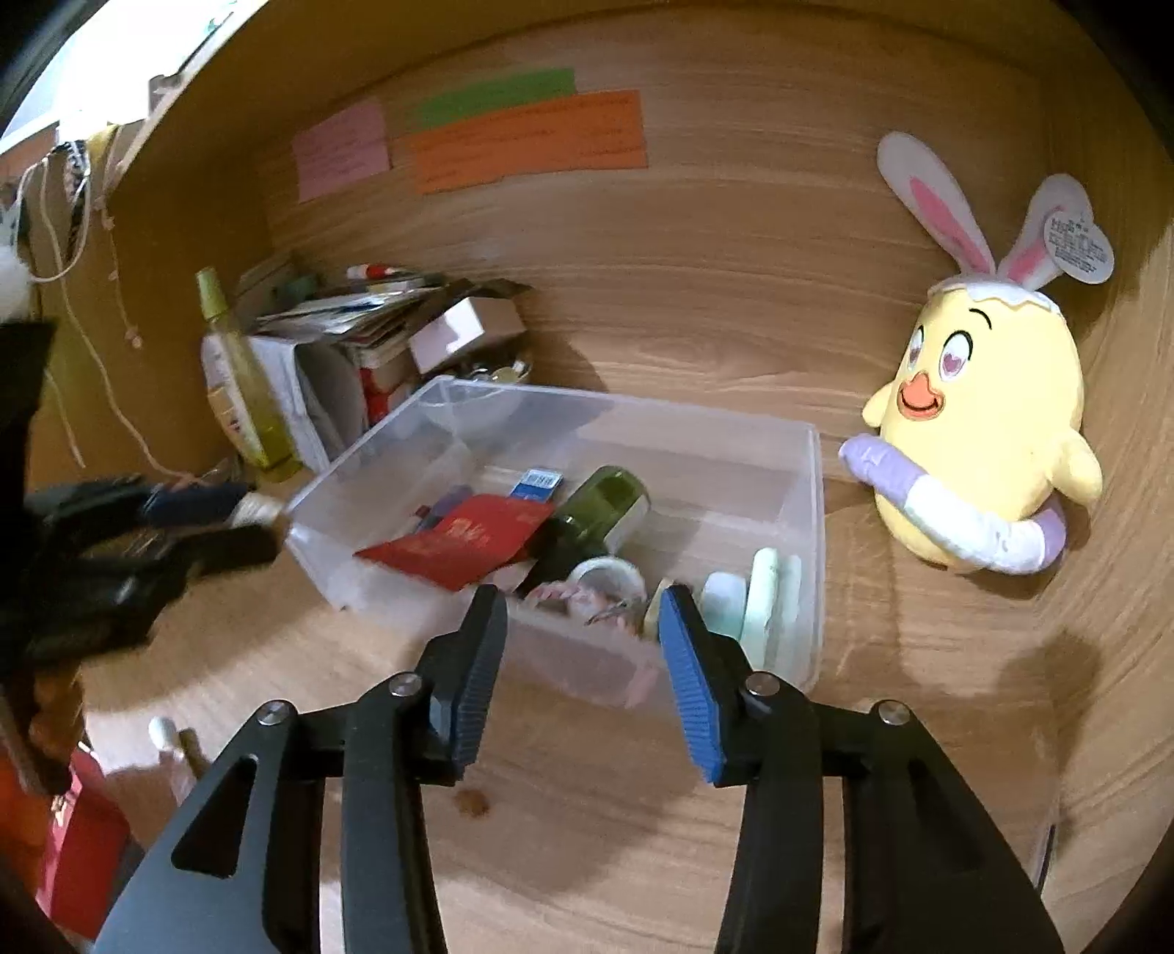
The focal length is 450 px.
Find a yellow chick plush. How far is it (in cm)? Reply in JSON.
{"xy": [939, 478], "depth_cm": 17.4}
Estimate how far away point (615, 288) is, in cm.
33.7
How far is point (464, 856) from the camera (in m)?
0.140
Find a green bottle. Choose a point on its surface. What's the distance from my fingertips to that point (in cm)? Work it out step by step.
Where the fingertips would meet: at (583, 613), depth ≈ 12.9 cm
Green bottle: at (605, 511), depth ≈ 24.2 cm
Ahead = object depth − fingertip depth = 24.2 − 12.9 = 11.3 cm
Right of the fingertips ≈ 1.3 cm
Down from the fingertips ≈ -2.4 cm
Total distance = √(ahead² + right² + down²) = √(11.3² + 1.3² + (-2.4)²) = 11.6 cm
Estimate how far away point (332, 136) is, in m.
0.306
